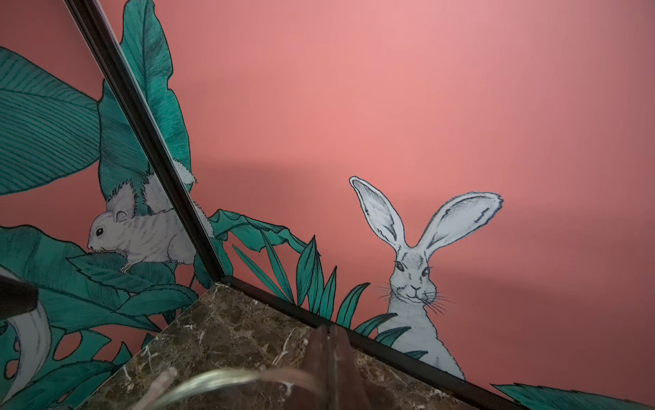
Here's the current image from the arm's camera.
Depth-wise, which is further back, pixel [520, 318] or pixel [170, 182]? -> pixel [170, 182]
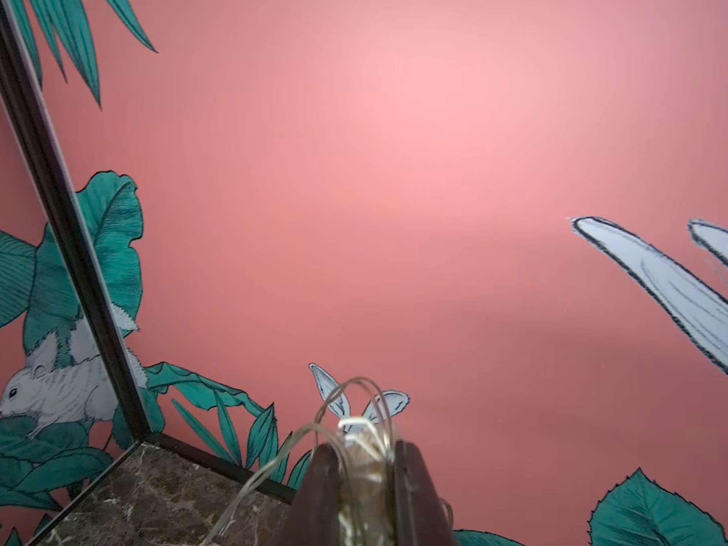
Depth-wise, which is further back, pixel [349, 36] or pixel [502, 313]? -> pixel [502, 313]
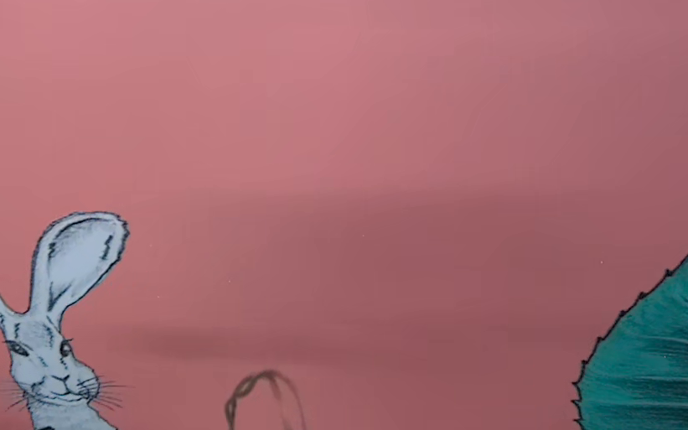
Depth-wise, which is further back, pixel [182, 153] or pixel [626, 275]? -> pixel [626, 275]
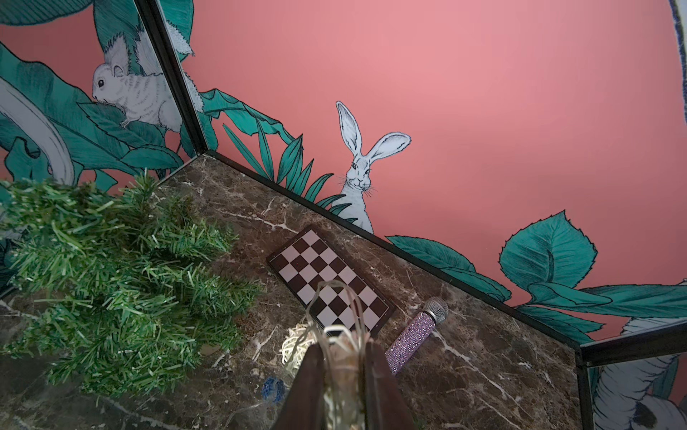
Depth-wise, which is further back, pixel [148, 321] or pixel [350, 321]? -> pixel [350, 321]
